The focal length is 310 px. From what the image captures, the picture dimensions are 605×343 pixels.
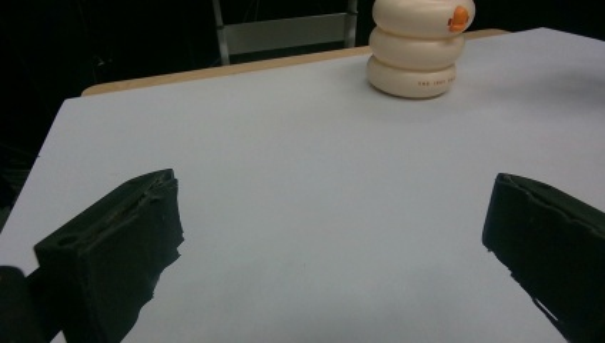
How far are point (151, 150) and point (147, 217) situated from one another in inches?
8.94

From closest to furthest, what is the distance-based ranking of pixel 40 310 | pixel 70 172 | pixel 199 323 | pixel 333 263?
pixel 40 310 → pixel 199 323 → pixel 333 263 → pixel 70 172

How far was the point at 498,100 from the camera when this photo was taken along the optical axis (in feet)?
1.135

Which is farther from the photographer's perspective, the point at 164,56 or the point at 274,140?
the point at 164,56

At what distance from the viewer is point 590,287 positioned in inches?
2.45

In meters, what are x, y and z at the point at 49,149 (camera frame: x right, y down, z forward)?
(-0.230, -0.021, 0.280)

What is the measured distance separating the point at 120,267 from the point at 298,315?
11.3cm

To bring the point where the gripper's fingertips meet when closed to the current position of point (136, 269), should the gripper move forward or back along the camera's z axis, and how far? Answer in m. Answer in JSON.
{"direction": "back", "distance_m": 0.046}

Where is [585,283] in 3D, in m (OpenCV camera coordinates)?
(0.058, 0.023, 0.063)

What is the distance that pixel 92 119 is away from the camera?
1.056ft

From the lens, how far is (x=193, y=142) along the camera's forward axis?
285 millimetres

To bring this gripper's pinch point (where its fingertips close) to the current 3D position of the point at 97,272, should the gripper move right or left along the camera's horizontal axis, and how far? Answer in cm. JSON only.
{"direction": "left", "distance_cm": 4.7}

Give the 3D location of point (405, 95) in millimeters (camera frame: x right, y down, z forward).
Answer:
(115, -85, 344)

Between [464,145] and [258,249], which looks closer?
[258,249]

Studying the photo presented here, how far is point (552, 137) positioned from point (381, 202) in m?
0.193

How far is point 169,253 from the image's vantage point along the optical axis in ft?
0.263

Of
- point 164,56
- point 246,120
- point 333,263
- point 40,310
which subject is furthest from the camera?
point 164,56

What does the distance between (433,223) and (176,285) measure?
161 mm

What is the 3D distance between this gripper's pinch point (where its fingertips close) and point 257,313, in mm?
84

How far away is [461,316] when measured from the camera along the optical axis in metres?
0.154

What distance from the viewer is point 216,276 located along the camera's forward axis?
174 millimetres

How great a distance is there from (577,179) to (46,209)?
395mm

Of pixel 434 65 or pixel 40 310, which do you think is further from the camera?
pixel 434 65

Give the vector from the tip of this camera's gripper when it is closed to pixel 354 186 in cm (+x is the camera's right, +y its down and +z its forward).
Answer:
(2.9, 0.3, 11.9)

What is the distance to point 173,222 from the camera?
8.2 centimetres

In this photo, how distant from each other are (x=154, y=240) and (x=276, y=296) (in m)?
0.105

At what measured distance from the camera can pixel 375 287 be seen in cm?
16.8
